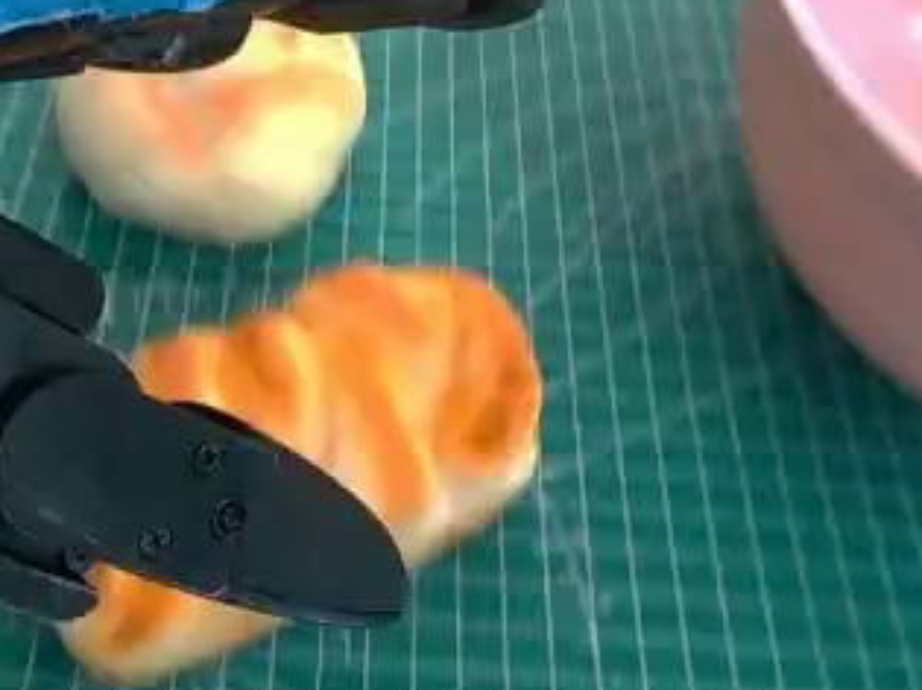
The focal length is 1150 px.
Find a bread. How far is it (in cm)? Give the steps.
Pixel: (223, 156)
Endpoints: (82, 183), (365, 100)
Span in the image = sqrt((365 - 82)^2 + (183 - 100)^2) = 295 px
Actual span: about 7.5 cm
Depth = focal length * actual span / span in the image = 1150 * 7.5 / 295 = 29.2 cm
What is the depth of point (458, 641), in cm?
24.2
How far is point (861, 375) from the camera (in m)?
0.292
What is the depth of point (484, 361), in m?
0.239
